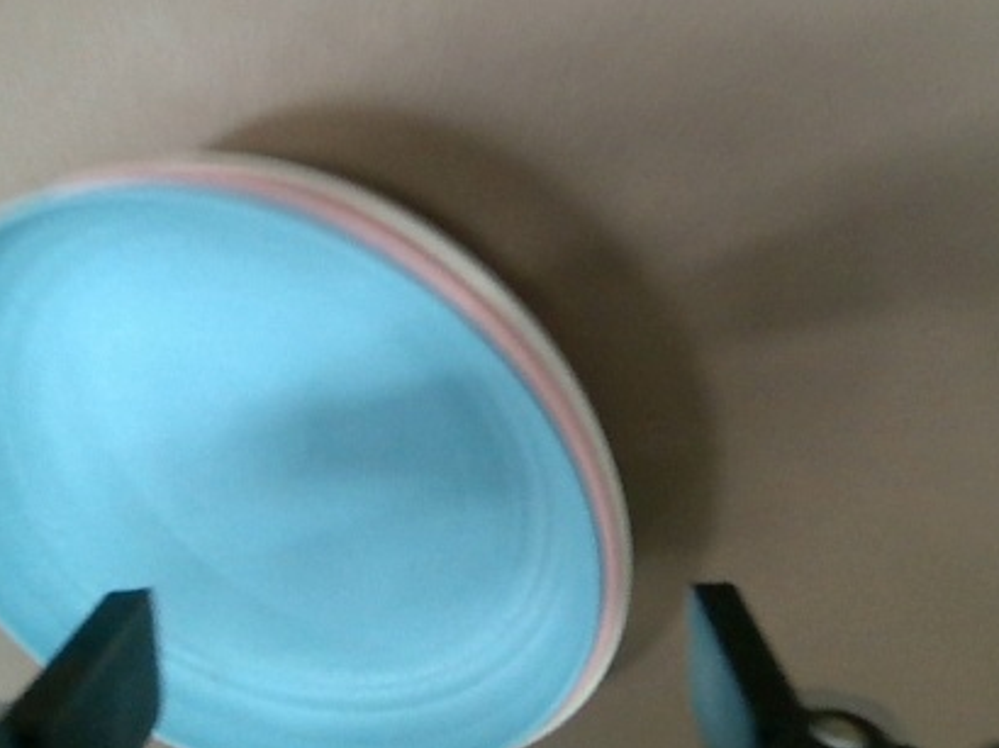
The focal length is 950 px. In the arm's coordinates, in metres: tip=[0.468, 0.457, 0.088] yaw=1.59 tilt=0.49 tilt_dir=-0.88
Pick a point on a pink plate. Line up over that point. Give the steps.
Pink plate: at (561, 400)
Where the gripper would land: (542, 418)
Offset right in the picture ≈ 0.006 m
Offset up in the picture ≈ 0.010 m
Picture right, in the arm's axes = (cos(yaw), sin(yaw)) = (cos(1.59), sin(1.59)) = (-0.019, 1.000)
Picture up, in the arm's axes = (-sin(yaw), cos(yaw)) = (-1.000, -0.019)
Move = offset right × picture right + offset up × picture up = 0.006 × (-0.019, 1.000) + 0.010 × (-1.000, -0.019) = (-0.010, 0.006) m
Target = tip + move = (0.468, 0.457) + (-0.010, 0.006) = (0.458, 0.463) m
Distance to move = √((-0.010)² + 0.006²) = 0.012 m
Already lined up (within 0.02 m)? 0.012 < 0.02, so yes
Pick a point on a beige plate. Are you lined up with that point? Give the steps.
Beige plate: at (590, 464)
Where the gripper would land: (542, 418)
Offset right in the picture ≈ 0.014 m
Offset up in the picture ≈ -0.003 m
Picture right, in the arm's axes = (cos(yaw), sin(yaw)) = (cos(1.59), sin(1.59)) = (-0.019, 1.000)
Picture up, in the arm's axes = (-sin(yaw), cos(yaw)) = (-1.000, -0.019)
Move = offset right × picture right + offset up × picture up = 0.014 × (-0.019, 1.000) + (-0.003) × (-1.000, -0.019) = (0.003, 0.014) m
Target = tip + move = (0.468, 0.457) + (0.003, 0.014) = (0.471, 0.471) m
Distance to move = √(0.003² + 0.014²) = 0.014 m
Lined up (within 0.02 m)? 0.014 < 0.02, so yes
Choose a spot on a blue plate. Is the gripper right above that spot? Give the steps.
Blue plate: at (252, 473)
Where the gripper would land: (542, 418)
Offset right in the picture ≈ -0.085 m
Offset up in the picture ≈ -0.039 m
Picture right, in the arm's axes = (cos(yaw), sin(yaw)) = (cos(1.59), sin(1.59)) = (-0.019, 1.000)
Picture up, in the arm's axes = (-sin(yaw), cos(yaw)) = (-1.000, -0.019)
Move = offset right × picture right + offset up × picture up = -0.085 × (-0.019, 1.000) + (-0.039) × (-1.000, -0.019) = (0.041, -0.084) m
Target = tip + move = (0.468, 0.457) + (0.041, -0.084) = (0.509, 0.373) m
Distance to move = √(0.041² + (-0.084)²) = 0.093 m
Lined up (within 0.02 m)? 0.093 ≥ 0.02, so no
